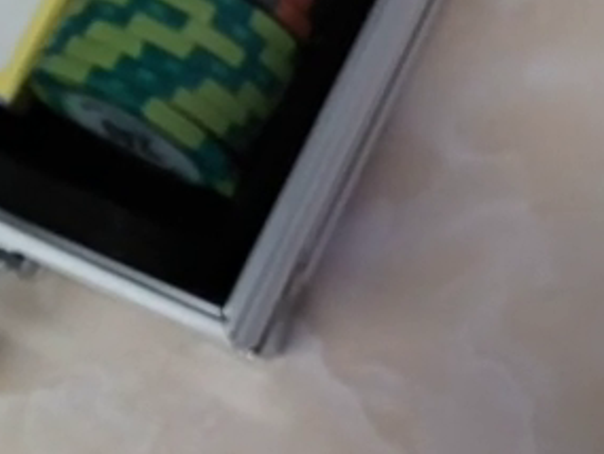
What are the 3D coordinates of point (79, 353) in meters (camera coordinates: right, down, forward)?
(-0.042, 0.023, 0.200)

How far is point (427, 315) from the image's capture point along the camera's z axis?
192 millimetres

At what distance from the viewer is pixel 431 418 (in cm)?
18.8

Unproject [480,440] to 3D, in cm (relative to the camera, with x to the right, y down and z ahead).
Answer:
(3.1, 3.7, 18.6)

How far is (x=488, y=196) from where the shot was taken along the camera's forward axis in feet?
0.640

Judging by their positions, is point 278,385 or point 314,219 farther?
point 278,385

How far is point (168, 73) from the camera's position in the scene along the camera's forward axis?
0.162 meters

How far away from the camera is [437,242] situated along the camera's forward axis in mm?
195

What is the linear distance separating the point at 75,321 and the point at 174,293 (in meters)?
0.043

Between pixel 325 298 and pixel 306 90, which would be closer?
pixel 306 90

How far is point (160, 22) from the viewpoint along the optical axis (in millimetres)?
163

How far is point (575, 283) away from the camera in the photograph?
19.0 centimetres

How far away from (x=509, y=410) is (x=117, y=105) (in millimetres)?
85

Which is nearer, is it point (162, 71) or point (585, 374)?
point (162, 71)

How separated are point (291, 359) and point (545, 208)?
54 millimetres

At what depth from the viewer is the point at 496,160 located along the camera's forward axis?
0.197 m

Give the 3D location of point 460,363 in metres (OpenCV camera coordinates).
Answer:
(0.028, 0.024, 0.190)

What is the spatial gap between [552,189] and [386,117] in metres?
0.033

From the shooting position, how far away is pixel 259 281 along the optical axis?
16.5 centimetres

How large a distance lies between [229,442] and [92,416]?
2.7 centimetres
